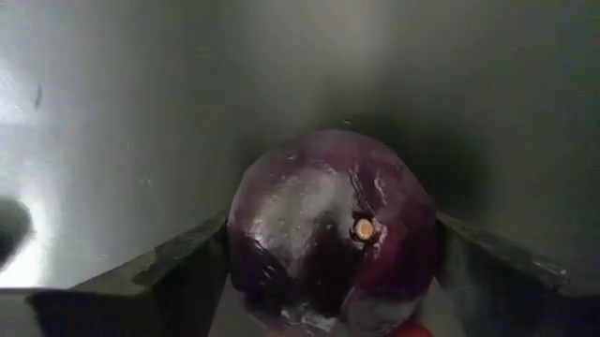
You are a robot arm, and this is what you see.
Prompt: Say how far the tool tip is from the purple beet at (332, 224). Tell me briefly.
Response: From the end effector fingertips to the purple beet at (332, 224) it is 2.9 centimeters.

